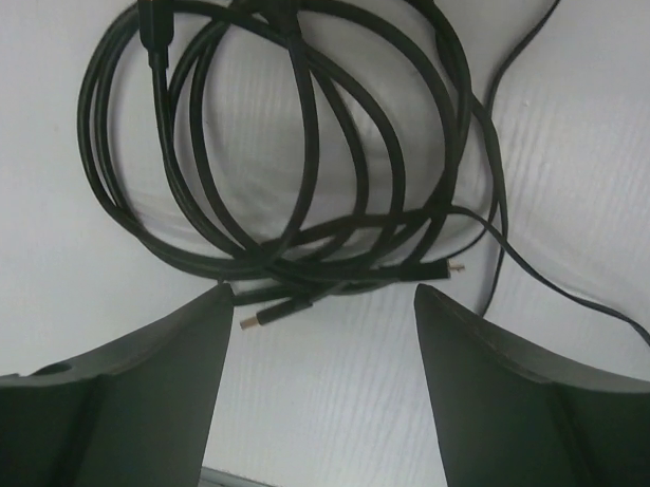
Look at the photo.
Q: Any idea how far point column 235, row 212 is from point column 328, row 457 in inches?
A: 6.4 inches
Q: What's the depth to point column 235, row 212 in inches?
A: 8.5 inches
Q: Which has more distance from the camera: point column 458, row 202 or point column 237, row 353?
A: Point column 237, row 353
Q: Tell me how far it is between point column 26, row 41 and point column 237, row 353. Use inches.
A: 7.8 inches
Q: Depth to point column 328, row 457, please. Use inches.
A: 10.0 inches
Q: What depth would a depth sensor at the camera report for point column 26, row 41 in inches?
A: 8.3 inches
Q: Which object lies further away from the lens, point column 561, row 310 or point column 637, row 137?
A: Point column 561, row 310
